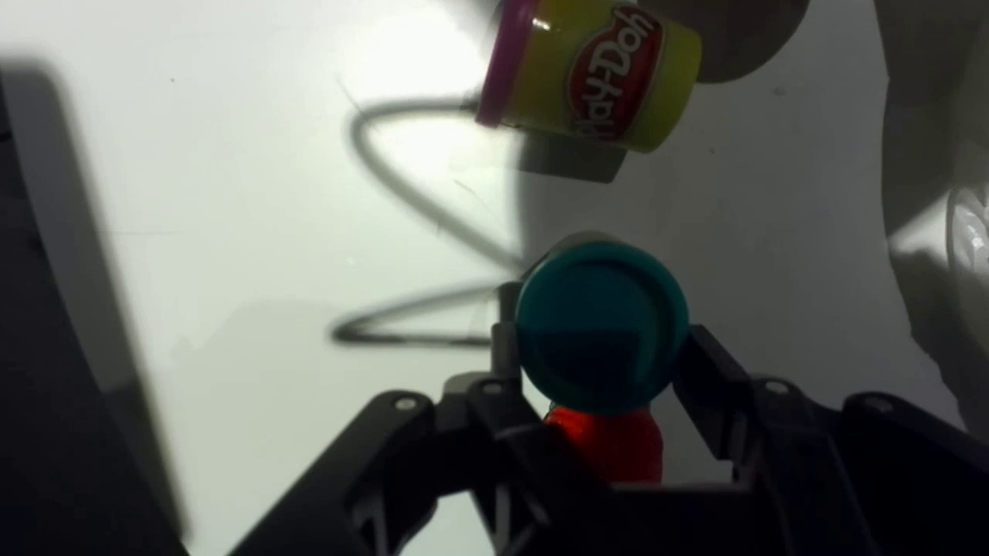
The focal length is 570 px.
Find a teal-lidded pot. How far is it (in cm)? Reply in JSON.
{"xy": [602, 301], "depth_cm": 16.1}
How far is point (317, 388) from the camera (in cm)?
24.0
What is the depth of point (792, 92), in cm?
19.1
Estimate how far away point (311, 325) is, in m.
0.232
